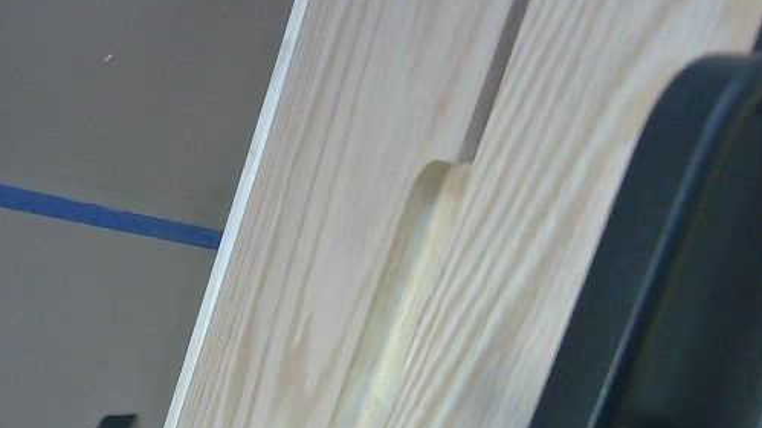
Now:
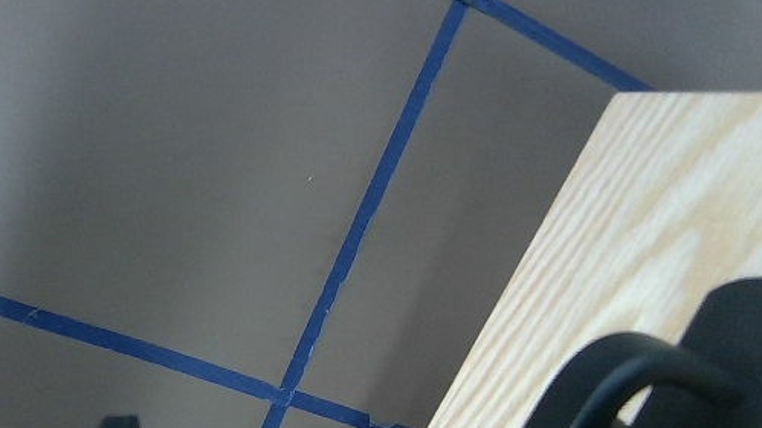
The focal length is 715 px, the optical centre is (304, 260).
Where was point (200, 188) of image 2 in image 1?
out of view
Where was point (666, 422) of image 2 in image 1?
moved
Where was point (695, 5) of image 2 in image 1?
out of view
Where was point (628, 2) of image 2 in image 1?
out of view
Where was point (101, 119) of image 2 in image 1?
out of view
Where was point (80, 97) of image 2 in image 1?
out of view
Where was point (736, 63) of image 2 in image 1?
out of view
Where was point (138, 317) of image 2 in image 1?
out of view
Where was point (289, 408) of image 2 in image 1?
out of view
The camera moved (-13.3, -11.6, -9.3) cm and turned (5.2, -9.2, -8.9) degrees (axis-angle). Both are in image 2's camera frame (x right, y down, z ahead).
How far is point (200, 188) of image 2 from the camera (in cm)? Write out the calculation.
In image 1: out of view, so can't triangulate
Depth ≈ 36.2 cm
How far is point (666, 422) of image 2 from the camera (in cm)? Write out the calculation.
In image 1: it moved, so can't triangulate
Depth ≈ 15.7 cm
